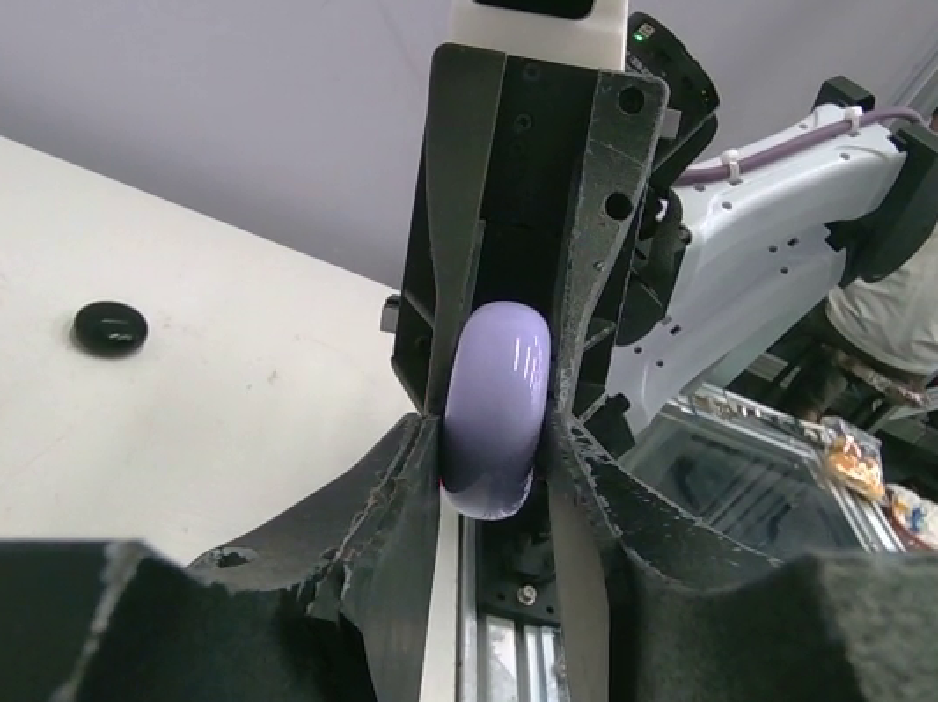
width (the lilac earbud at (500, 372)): 1.9cm
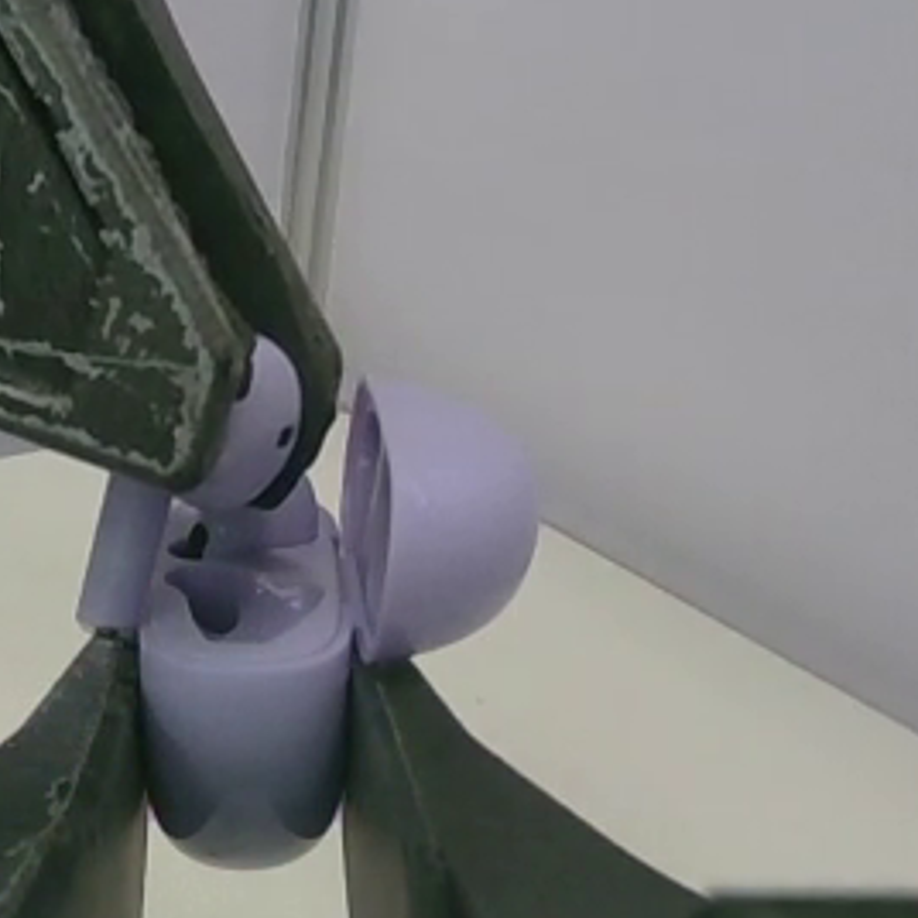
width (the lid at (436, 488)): 1.8cm
